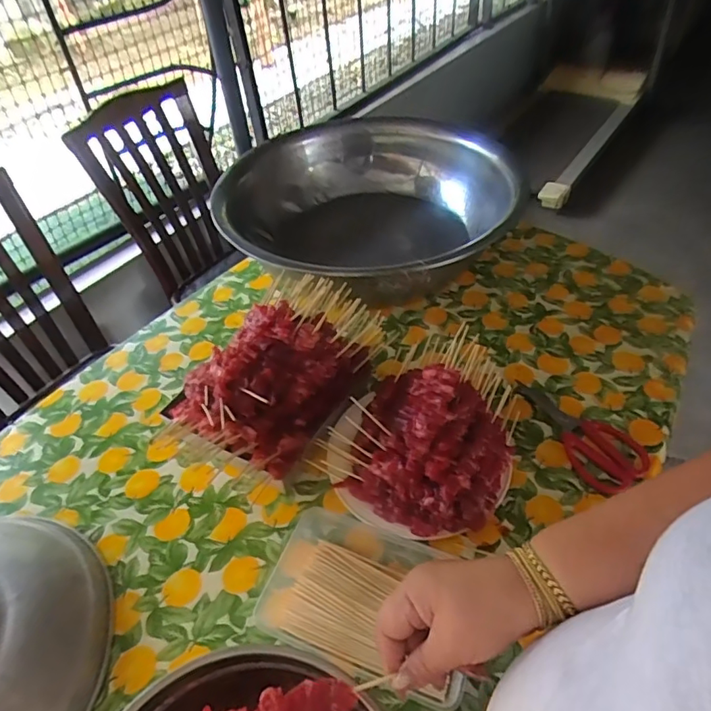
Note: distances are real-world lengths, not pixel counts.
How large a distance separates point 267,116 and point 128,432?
1430 millimetres

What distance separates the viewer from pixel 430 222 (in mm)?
1209

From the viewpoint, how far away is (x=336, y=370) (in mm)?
751

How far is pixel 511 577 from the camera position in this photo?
0.361 m

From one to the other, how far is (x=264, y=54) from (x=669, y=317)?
1.687m

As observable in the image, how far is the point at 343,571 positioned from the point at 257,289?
0.624 m

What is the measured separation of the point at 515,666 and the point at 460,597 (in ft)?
0.173

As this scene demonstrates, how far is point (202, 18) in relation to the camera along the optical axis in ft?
4.750

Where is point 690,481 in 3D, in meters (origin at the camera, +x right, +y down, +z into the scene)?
(0.239, 0.090, 0.370)

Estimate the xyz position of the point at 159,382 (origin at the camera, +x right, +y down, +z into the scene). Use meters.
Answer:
(-0.338, 0.047, 0.893)

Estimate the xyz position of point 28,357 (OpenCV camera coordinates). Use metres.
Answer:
(-0.813, 0.006, 1.289)

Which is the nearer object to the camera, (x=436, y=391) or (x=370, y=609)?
(x=370, y=609)

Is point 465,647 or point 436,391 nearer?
point 465,647

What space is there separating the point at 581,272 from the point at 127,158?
1.173 m

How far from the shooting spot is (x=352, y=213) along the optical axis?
4.084 ft

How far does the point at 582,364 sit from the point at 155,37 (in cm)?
141.7

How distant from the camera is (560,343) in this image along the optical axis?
904 millimetres

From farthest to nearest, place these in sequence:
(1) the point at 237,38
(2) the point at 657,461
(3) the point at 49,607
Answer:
(1) the point at 237,38 > (2) the point at 657,461 > (3) the point at 49,607

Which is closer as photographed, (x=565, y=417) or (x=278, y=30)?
(x=565, y=417)

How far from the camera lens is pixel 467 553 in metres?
0.654

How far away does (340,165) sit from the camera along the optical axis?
3.771 ft

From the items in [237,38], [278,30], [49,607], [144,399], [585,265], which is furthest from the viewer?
[278,30]

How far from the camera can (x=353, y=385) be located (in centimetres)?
78.2
